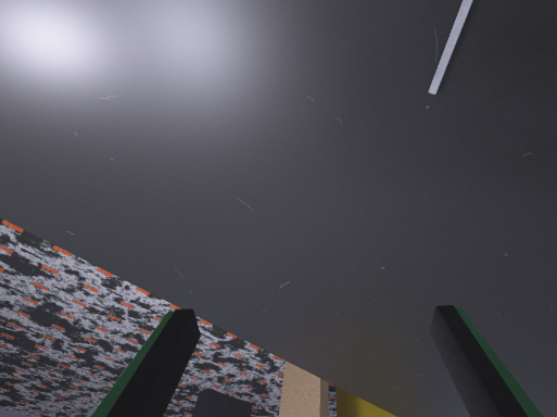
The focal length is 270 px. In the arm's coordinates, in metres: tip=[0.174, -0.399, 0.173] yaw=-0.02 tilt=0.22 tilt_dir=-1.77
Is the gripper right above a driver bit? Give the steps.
Driver bit: pixel (455, 33)
Spot straight below the gripper: (322, 146)
Error right in the image ≈ 0.084 m
Error up in the image ≈ 0.078 m
Image right, in the arm's axes = (cos(yaw), sin(yaw)) = (cos(-0.02), sin(-0.02)) = (1.000, -0.020)
Image up, in the arm's axes = (-sin(yaw), cos(yaw)) = (0.020, 1.000)
Move = error right × image right + error up × image up = 0.084 × (1.000, -0.020) + 0.078 × (0.020, 1.000) = (0.086, 0.076) m
Target = tip + move = (0.174, -0.399) + (0.086, 0.076) = (0.260, -0.323) m
Distance to move = √(0.086² + 0.076²) = 0.115 m
Lined up (within 0.02 m)? 0.115 ≥ 0.02, so no
